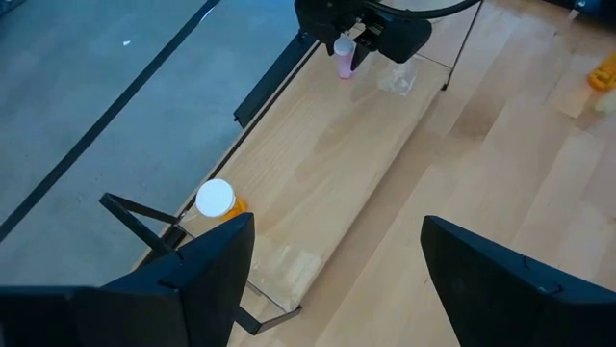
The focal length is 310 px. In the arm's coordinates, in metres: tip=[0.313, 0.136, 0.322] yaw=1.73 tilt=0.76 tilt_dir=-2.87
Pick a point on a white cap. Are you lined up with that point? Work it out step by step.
White cap: pixel (215, 200)
Going straight down, the gripper lands at: (346, 290)
Gap right in the picture ≈ -0.148 m
Gap up in the picture ≈ 0.094 m
Picture right, in the arm's axes = (cos(yaw), sin(yaw)) = (cos(1.73), sin(1.73)) = (-0.159, 0.987)
Picture up, in the arm's axes = (-sin(yaw), cos(yaw)) = (-0.987, -0.159)
Move = gap right * picture right + gap up * picture up = -0.148 * (-0.159, 0.987) + 0.094 * (-0.987, -0.159) = (-0.069, -0.161) m
Target = tip + move = (0.313, 0.136) + (-0.069, -0.161) = (0.244, -0.025) m
Distance to move = sqrt((-0.069)^2 + (-0.161)^2) = 0.175 m
Lined up (within 0.02 m)? 0.175 >= 0.02, so no
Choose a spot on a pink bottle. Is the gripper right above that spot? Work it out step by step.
Pink bottle: pixel (345, 73)
Going straight down, the gripper lands at: (346, 290)
Gap right in the picture ≈ 0.012 m
Gap up in the picture ≈ 0.296 m
Picture right, in the arm's axes = (cos(yaw), sin(yaw)) = (cos(1.73), sin(1.73)) = (-0.159, 0.987)
Picture up, in the arm's axes = (-sin(yaw), cos(yaw)) = (-0.987, -0.159)
Move = gap right * picture right + gap up * picture up = 0.012 * (-0.159, 0.987) + 0.296 * (-0.987, -0.159) = (-0.294, -0.035) m
Target = tip + move = (0.313, 0.136) + (-0.294, -0.035) = (0.019, 0.101) m
Distance to move = sqrt((-0.294)^2 + (-0.035)^2) = 0.296 m
Lined up (within 0.02 m)? 0.296 >= 0.02, so no
